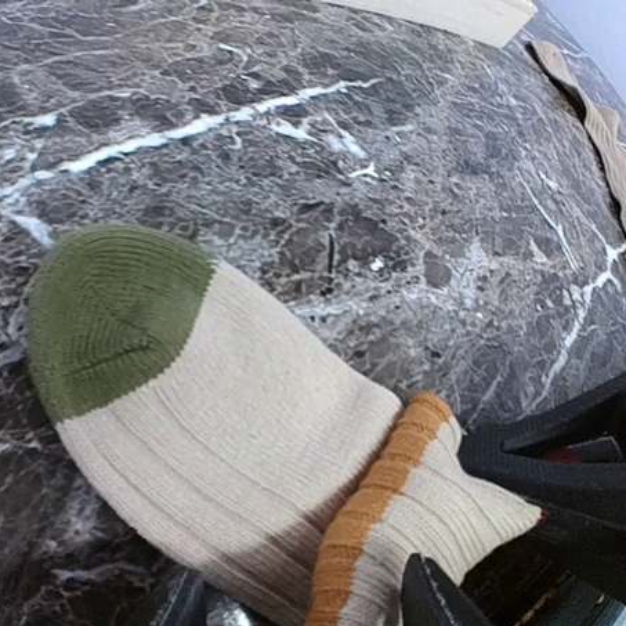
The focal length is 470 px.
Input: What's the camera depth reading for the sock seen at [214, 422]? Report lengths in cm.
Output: 11.6 centimeters
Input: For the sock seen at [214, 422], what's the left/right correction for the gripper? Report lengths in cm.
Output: Left 2.2 centimeters
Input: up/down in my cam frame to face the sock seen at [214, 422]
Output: Up
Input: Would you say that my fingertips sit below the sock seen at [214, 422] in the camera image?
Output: Yes
